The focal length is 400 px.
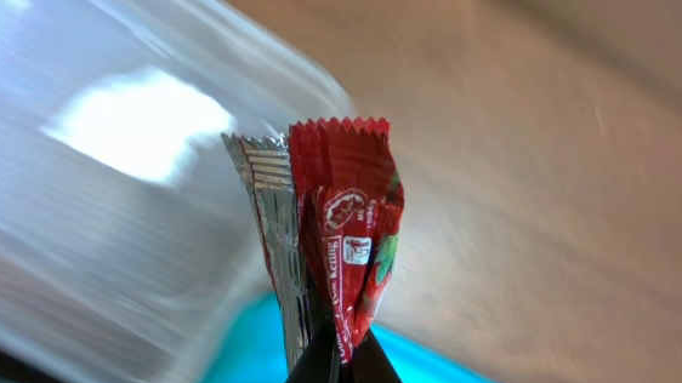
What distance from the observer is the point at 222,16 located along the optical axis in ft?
1.005

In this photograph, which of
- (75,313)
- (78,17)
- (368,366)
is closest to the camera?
(368,366)

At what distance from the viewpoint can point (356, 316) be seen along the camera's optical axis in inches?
3.04

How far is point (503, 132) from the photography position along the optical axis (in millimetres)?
326

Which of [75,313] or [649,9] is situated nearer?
[75,313]

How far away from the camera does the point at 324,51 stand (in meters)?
0.315

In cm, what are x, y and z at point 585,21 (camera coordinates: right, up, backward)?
(21.0, 14.6, -33.6)

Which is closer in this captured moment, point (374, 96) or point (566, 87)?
point (374, 96)

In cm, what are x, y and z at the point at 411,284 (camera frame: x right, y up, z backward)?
(5.5, -7.2, -30.2)

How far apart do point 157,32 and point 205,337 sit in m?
0.226

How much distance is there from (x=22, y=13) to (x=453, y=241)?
1.182ft

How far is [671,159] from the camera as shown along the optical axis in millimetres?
343

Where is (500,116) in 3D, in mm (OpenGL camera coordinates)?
(133, 62, -327)

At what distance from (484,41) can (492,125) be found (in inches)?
2.84

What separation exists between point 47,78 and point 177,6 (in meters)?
0.106

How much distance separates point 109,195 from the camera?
0.918 ft

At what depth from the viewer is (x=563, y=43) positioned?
1.115ft

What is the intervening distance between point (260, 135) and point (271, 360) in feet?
0.541

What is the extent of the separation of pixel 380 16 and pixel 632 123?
0.787 feet

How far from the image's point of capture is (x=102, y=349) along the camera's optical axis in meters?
0.268

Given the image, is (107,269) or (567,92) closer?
(107,269)

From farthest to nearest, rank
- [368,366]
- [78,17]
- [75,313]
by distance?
1. [78,17]
2. [75,313]
3. [368,366]

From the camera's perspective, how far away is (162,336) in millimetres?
273
